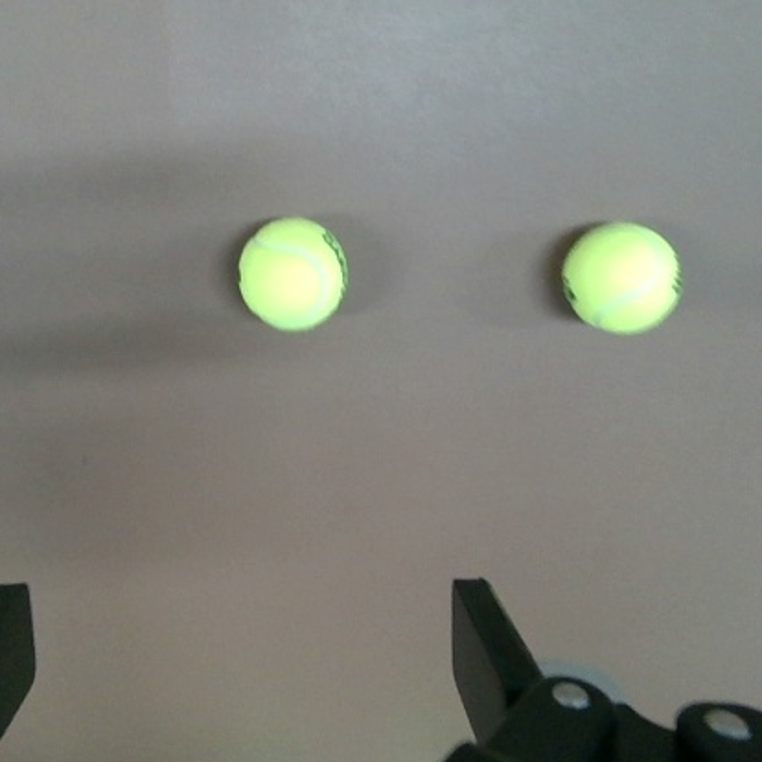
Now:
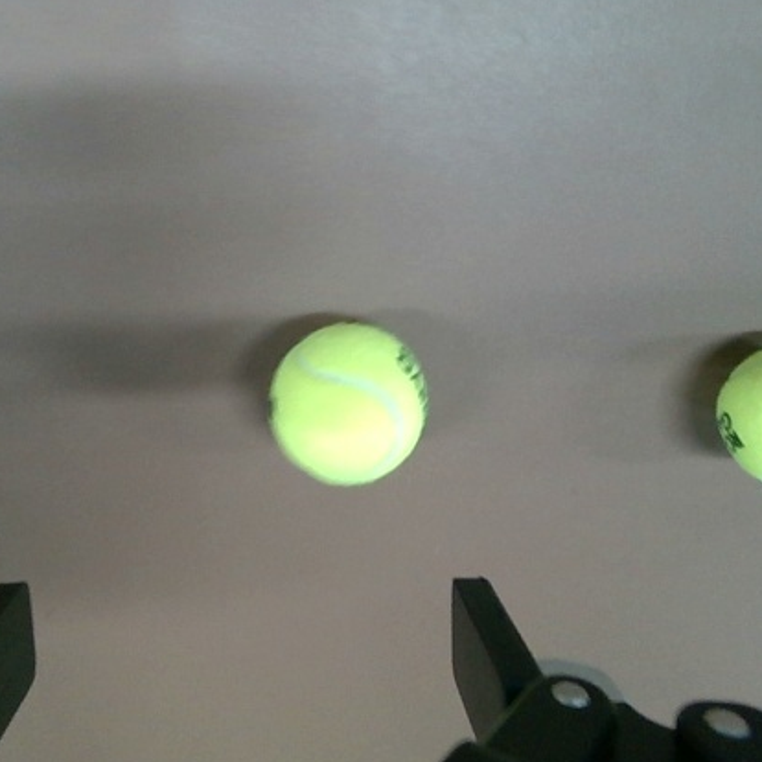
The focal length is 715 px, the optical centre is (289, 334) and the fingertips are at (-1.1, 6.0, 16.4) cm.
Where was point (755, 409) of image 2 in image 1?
[581, 270]
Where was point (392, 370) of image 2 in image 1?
[319, 243]
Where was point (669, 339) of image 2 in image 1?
[525, 230]
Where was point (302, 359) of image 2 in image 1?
[258, 239]
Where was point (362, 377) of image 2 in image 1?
[297, 246]
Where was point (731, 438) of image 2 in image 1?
[569, 294]
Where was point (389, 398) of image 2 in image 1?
[317, 261]
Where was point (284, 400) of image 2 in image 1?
[247, 267]
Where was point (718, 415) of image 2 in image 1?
[562, 281]
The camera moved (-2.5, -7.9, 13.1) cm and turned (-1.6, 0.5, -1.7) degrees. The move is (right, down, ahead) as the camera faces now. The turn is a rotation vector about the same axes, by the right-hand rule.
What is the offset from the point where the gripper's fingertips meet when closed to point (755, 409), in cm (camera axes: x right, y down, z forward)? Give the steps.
Match in image 1: (581, 270)
Lens distortion: small
With the camera's turn undone = (581, 270) rotated by (1.6, -0.5, 1.7) degrees = (577, 259)
Shift in x = 577 - 755 = -178 px
Pixels from centre = 577 - 289 = 288 px
Depth = (focal length * move right - pixels from centre * move ahead) / shift = (715 * (-2.5) - 288 * 13.1) / (-178) = (-1787.5 - 3772.8) / (-178) = -5560.3 / (-178) = 31.2 cm
Right of the camera ~ 20.6 cm
Down from the camera ~ 3.3 cm
From the fingertips = (right, down, depth) - fingertips = (20.6, 3.3, 31.2) - (-1.1, 6.0, 16.4) = (21.7, -2.7, 14.8) cm
If I closed now, would that point be between the fingertips? no
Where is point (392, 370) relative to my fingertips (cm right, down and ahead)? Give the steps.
Match in image 1: (319, 243)
Lens distortion: small
With the camera's turn undone = (319, 243) rotated by (1.6, -0.5, 1.7) degrees = (316, 224)
Shift in y = 224 - 370 = -146 px
Pixels from centre = 224 - 334 = -110 px
Depth = (focal length * move down - pixels from centre * move ahead) / shift = (715 * (-7.9) - (-110) * 13.1) / (-146) = (-5648.5 - (-1441)) / (-146) = -4207.5 / (-146) = 28.8 cm
Right of the camera = (x - centre x) * depth / focal length = (392 - 289) * 28.8 / 715 = 4.1 cm
Down from the camera = (y - centre y) * depth / focal length = (370 - 334) * 28.8 / 715 = 1.5 cm
From the fingertips = (right, down, depth) - fingertips = (4.1, 1.5, 28.8) - (-1.1, 6.0, 16.4) = (5.2, -4.5, 12.4) cm
If I closed now, would that point be between the fingertips? no
